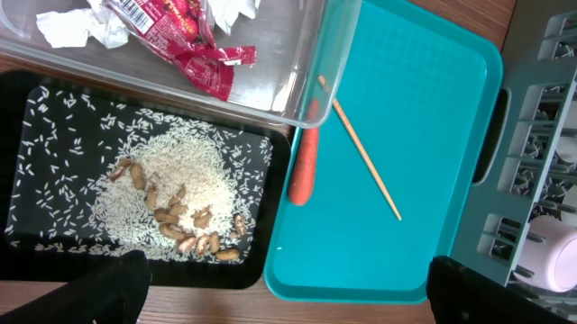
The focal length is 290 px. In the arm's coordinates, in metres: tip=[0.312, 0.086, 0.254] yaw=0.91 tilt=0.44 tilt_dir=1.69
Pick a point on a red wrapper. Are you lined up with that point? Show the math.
Red wrapper: pixel (169, 22)
Where the gripper would land: (216, 159)
Offset right in the picture ~ -0.043 m
Offset up in the picture ~ 0.134 m
Picture right, in the arm's axes = (cos(yaw), sin(yaw)) = (cos(0.91), sin(0.91)) = (0.614, 0.790)
Picture up, in the arm's axes = (-sin(yaw), cos(yaw)) = (-0.790, 0.614)
Move = offset right * picture right + offset up * picture up = -0.043 * (0.614, 0.790) + 0.134 * (-0.790, 0.614) = (-0.132, 0.048) m
Goal = tip + move = (0.312, 0.086) + (-0.132, 0.048) = (0.180, 0.134) m
Distance to move = sqrt((-0.132)**2 + 0.048**2) = 0.140 m
Lined up (within 0.02 m)? 0.140 >= 0.02, so no
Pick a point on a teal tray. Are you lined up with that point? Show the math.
Teal tray: pixel (352, 256)
Where the gripper would land: (216, 159)
Offset right in the picture ~ 0.185 m
Offset up in the picture ~ -0.147 m
Picture right, in the arm's axes = (cos(yaw), sin(yaw)) = (cos(0.91), sin(0.91)) = (0.614, 0.790)
Picture up, in the arm's axes = (-sin(yaw), cos(yaw)) = (-0.790, 0.614)
Move = offset right * picture right + offset up * picture up = 0.185 * (0.614, 0.790) + (-0.147) * (-0.790, 0.614) = (0.230, 0.056) m
Goal = tip + move = (0.312, 0.086) + (0.230, 0.056) = (0.542, 0.142) m
Distance to move = sqrt(0.230**2 + 0.056**2) = 0.237 m
Lined up (within 0.02 m)? 0.237 >= 0.02, so no
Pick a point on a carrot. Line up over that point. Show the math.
Carrot: pixel (301, 187)
Where the gripper would land: (216, 159)
Offset right in the picture ~ 0.096 m
Offset up in the picture ~ -0.034 m
Picture right, in the arm's axes = (cos(yaw), sin(yaw)) = (cos(0.91), sin(0.91)) = (0.614, 0.790)
Picture up, in the arm's axes = (-sin(yaw), cos(yaw)) = (-0.790, 0.614)
Move = offset right * picture right + offset up * picture up = 0.096 * (0.614, 0.790) + (-0.034) * (-0.790, 0.614) = (0.086, 0.055) m
Goal = tip + move = (0.312, 0.086) + (0.086, 0.055) = (0.398, 0.141) m
Distance to move = sqrt(0.086**2 + 0.055**2) = 0.102 m
Lined up to begin with (within 0.02 m)? 0.102 >= 0.02, so no
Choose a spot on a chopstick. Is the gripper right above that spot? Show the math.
Chopstick: pixel (321, 77)
Where the gripper would land: (216, 159)
Offset right in the picture ~ 0.105 m
Offset up in the picture ~ 0.090 m
Picture right, in the arm's axes = (cos(yaw), sin(yaw)) = (cos(0.91), sin(0.91)) = (0.614, 0.790)
Picture up, in the arm's axes = (-sin(yaw), cos(yaw)) = (-0.790, 0.614)
Move = offset right * picture right + offset up * picture up = 0.105 * (0.614, 0.790) + 0.090 * (-0.790, 0.614) = (-0.007, 0.138) m
Goal = tip + move = (0.312, 0.086) + (-0.007, 0.138) = (0.305, 0.224) m
Distance to move = sqrt((-0.007)**2 + 0.138**2) = 0.138 m
Lined up (within 0.02 m)? 0.138 >= 0.02, so no
